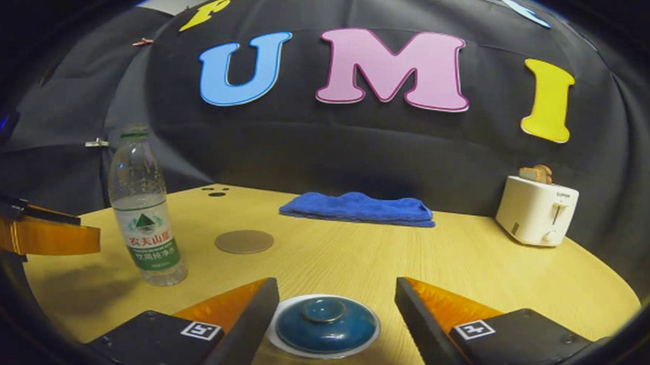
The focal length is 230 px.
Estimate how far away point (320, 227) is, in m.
0.484
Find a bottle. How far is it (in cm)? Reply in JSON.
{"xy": [157, 264], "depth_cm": 20.9}
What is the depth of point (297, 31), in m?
0.503
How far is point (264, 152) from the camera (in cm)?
68.5
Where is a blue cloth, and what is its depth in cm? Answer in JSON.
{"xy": [353, 208], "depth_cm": 56.4}
